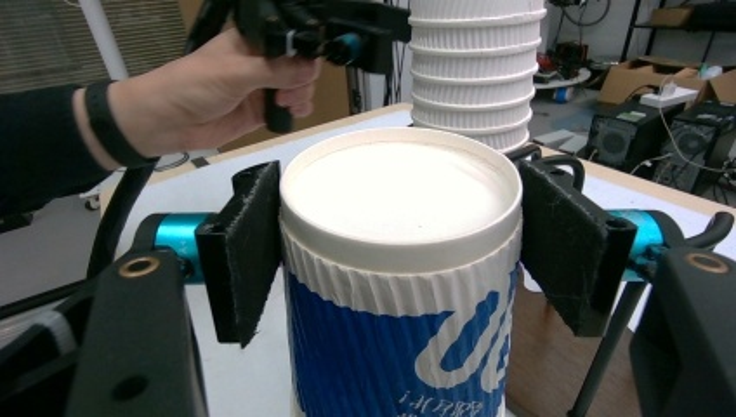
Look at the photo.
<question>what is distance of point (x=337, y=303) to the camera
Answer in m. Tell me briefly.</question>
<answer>0.077 meters or so.</answer>
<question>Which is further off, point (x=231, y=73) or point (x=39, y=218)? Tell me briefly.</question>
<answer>Point (x=39, y=218) is more distant.</answer>
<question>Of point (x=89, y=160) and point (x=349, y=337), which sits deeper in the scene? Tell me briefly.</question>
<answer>Point (x=89, y=160) is the farther one.</answer>
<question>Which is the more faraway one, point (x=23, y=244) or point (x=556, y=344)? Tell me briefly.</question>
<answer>That's point (x=23, y=244).</answer>
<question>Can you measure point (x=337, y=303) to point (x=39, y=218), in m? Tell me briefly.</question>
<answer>Just about 2.251 meters.</answer>
